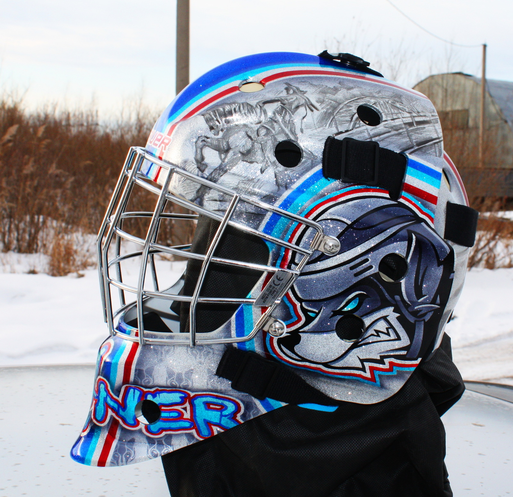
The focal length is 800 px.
the chrome wire cage observed depth	58.4 centimeters
distance the strap buckle near 363,160 to the goalie mask near 271,252	9.4 centimeters
sensor-to-goalie mask distance	58.7 centimeters
the strap buckle near 363,160 depth value	57.7 centimeters
lens-to-point at 340,370 distance	59.4 centimeters
